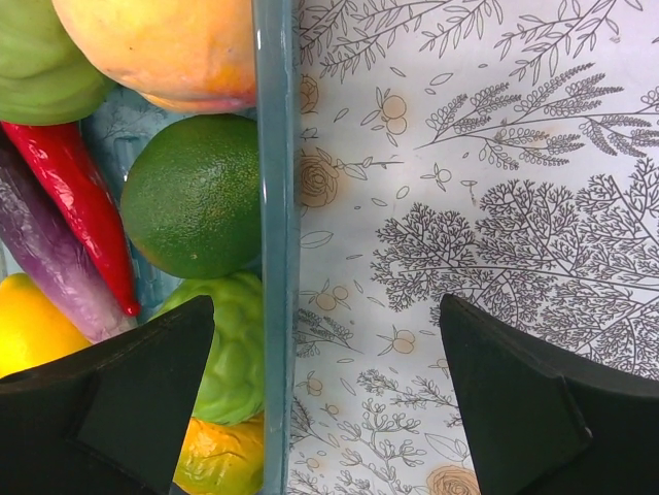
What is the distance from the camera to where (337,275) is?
0.706 ft

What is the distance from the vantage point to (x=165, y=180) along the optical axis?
0.505 feet

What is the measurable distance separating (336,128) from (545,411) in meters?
0.146

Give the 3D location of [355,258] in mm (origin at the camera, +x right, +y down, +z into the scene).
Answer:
(13, 3, 208)

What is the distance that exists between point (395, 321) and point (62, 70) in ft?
0.604

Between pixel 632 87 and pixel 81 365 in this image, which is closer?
pixel 81 365

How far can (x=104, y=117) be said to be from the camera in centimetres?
22.8

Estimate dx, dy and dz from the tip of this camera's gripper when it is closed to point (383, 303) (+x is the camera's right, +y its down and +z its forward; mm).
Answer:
(29, 8, 63)

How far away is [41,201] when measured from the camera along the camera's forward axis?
21.5 cm

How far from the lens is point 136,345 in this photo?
93 millimetres

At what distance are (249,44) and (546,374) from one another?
122 millimetres

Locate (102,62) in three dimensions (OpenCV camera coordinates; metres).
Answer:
(-0.073, -0.061, 0.129)

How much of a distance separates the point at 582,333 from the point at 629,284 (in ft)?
0.098

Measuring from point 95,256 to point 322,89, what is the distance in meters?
0.151

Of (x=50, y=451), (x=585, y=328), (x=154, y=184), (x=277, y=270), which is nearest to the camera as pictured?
(x=50, y=451)

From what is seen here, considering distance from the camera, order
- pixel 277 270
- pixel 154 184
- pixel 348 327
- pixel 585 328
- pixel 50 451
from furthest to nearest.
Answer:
pixel 348 327
pixel 585 328
pixel 154 184
pixel 277 270
pixel 50 451

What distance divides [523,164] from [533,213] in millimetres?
22

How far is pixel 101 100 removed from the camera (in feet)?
0.605

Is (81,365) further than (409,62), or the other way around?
(409,62)

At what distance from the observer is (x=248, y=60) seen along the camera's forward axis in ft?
0.426

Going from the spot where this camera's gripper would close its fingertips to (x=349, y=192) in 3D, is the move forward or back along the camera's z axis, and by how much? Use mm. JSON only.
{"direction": "forward", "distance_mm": 46}

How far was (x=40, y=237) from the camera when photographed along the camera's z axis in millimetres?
216

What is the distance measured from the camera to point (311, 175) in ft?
0.653

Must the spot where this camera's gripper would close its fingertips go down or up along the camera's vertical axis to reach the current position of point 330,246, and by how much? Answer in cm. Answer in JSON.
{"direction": "up", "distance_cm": 2.2}

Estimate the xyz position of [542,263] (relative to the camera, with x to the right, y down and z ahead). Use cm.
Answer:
(9.4, 0.5, 17.7)

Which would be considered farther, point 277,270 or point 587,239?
point 587,239

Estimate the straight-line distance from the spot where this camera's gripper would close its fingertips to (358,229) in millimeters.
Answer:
62
